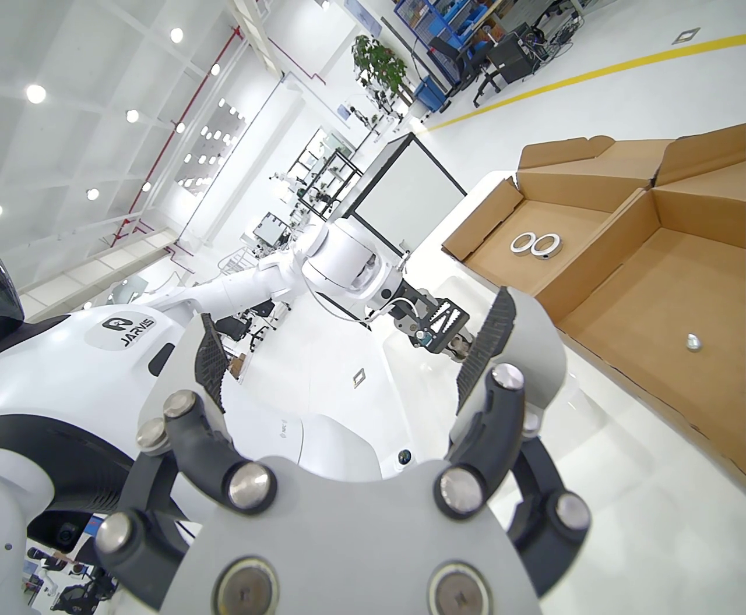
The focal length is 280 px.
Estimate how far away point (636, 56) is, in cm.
160.9
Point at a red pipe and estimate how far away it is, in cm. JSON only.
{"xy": [236, 32], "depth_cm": 479.1}
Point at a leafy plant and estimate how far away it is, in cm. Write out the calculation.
Pixel: (379, 64)
Edge pixels: (353, 57), (404, 75)
Apparent span = √((404 - 353)² + (75 - 57)²) = 54 px
Actual span ≈ 74.6 cm
Distance = focal length × actual span / apparent span = 280 × 74.6 / 54 = 386.8 cm
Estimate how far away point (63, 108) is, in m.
3.152
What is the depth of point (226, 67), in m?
4.907
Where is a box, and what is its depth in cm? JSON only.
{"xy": [643, 274], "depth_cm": 34.1}
